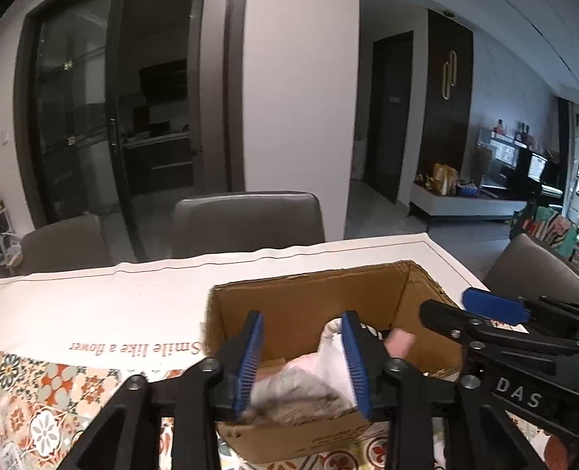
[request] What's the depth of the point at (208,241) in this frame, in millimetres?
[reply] 577 mm.
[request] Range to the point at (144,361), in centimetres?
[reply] 30.4 cm.
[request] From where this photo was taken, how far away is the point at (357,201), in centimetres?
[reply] 281.3 cm.
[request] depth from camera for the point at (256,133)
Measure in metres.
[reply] 1.199 m.
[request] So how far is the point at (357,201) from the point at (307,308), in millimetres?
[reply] 2689 mm.
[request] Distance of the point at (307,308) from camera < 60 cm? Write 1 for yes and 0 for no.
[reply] 1
